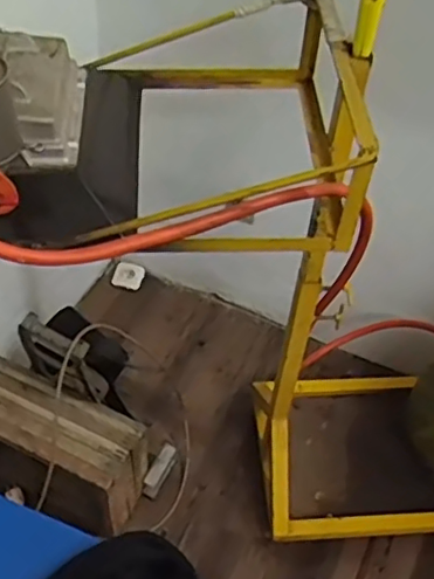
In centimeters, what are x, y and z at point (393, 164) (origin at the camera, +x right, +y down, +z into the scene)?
(39.9, -28.1, 162.9)

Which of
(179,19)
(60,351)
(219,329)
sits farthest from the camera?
(219,329)

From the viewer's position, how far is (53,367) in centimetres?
136.1

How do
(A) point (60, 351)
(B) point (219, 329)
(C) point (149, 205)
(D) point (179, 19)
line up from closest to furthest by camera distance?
(A) point (60, 351), (D) point (179, 19), (C) point (149, 205), (B) point (219, 329)

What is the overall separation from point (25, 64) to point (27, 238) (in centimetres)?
22.4

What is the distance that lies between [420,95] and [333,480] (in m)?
0.844

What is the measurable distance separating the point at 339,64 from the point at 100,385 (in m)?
0.884

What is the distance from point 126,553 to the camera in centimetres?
67.0

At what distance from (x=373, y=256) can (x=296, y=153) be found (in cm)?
51.4

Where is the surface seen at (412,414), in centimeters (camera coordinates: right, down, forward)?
(42.0, 27.0, 150.1)

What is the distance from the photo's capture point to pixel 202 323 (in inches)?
77.80

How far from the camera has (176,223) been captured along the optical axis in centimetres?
79.3

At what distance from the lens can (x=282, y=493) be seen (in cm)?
147.3

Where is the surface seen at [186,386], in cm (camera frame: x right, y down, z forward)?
(-7.7, 24.7, 176.9)

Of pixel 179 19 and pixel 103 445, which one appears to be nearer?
pixel 103 445

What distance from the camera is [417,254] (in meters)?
1.845

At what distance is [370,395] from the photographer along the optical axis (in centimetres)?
174.8

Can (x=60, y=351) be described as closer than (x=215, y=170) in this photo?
Yes

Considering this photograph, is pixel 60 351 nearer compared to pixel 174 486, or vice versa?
pixel 60 351

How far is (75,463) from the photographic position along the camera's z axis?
1324mm

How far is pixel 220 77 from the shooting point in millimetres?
1101

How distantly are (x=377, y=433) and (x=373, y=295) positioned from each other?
19.04 inches

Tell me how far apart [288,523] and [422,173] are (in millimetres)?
823
